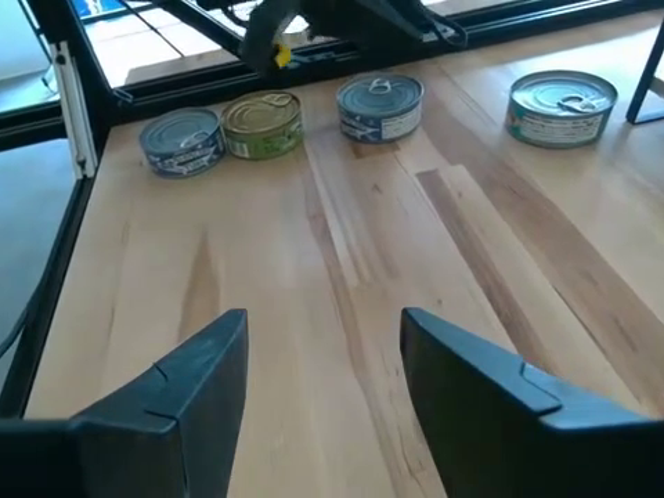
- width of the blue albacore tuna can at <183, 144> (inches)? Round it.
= 3
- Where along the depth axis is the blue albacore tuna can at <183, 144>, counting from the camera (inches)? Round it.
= 17
